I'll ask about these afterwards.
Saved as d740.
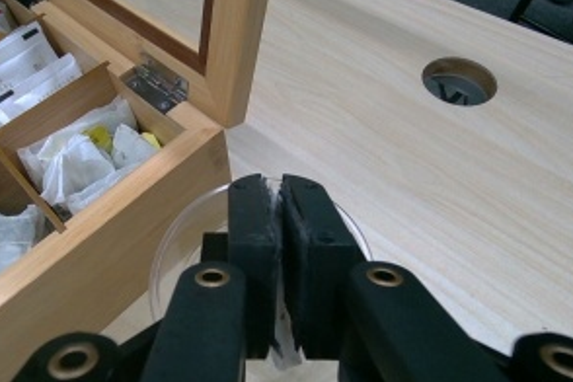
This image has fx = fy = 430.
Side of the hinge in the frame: left.
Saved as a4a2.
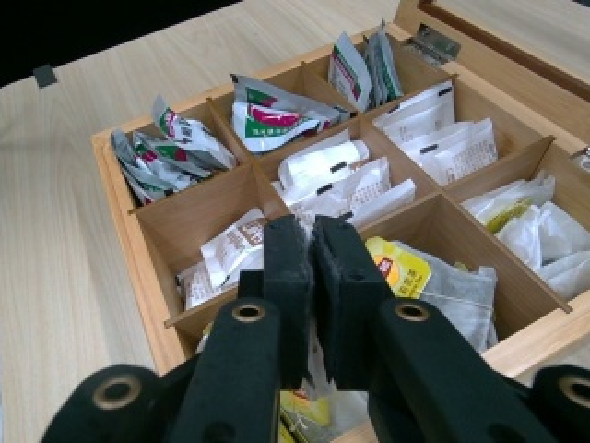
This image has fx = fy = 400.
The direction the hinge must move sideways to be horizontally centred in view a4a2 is left.
